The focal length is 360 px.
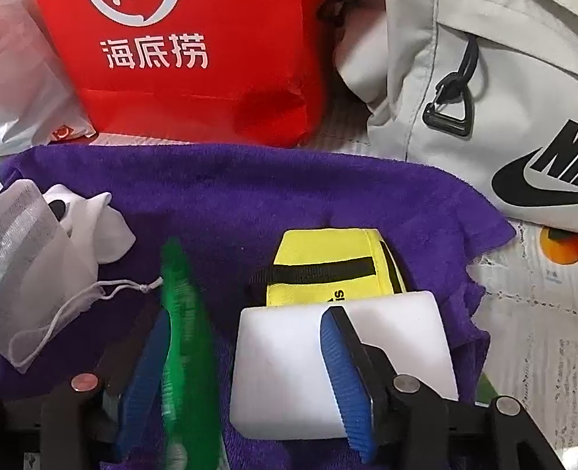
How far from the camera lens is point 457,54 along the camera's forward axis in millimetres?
181

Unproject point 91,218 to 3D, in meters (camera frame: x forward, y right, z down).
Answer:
(0.196, -0.120, -0.010)

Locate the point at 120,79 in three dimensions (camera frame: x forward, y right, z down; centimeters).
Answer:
(24.9, -13.5, -12.7)

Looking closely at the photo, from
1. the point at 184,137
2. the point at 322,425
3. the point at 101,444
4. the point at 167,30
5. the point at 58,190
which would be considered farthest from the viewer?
the point at 184,137

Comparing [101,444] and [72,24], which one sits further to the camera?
[72,24]

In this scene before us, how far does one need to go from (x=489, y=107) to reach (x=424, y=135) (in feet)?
0.158

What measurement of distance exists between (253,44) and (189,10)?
4.8 centimetres

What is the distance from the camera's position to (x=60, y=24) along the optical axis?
0.698 feet

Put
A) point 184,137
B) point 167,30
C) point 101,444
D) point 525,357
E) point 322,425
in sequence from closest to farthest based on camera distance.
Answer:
point 101,444
point 322,425
point 525,357
point 167,30
point 184,137

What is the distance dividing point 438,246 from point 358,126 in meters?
0.152

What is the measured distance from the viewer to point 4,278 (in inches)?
6.01

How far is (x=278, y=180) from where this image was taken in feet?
0.775

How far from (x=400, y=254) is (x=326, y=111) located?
0.505 feet

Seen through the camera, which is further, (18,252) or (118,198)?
(118,198)

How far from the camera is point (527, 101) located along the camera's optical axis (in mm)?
170

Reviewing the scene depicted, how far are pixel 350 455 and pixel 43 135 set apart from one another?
36.9cm

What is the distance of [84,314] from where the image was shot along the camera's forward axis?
196mm

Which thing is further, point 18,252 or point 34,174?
point 34,174

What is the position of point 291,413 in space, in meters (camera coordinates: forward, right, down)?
(0.117, 0.002, 0.063)

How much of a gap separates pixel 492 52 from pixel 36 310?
0.309 meters

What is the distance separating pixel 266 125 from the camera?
0.840 feet

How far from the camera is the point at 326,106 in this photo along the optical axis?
0.286 meters

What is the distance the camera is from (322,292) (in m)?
0.181
